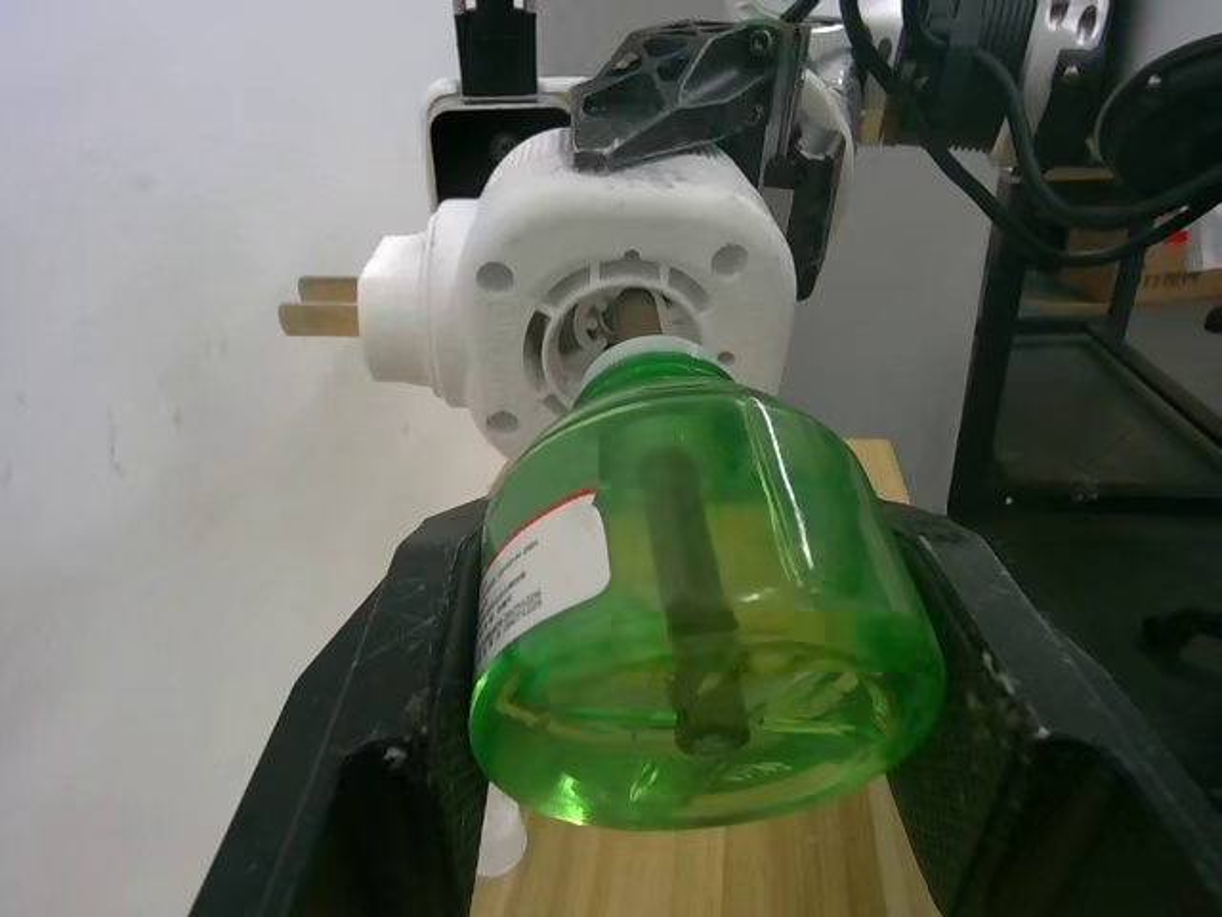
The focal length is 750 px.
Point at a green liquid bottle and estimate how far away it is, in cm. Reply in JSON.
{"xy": [707, 650], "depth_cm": 5.9}
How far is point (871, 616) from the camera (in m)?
0.061
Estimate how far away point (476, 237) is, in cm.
11.6
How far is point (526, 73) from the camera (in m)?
0.194
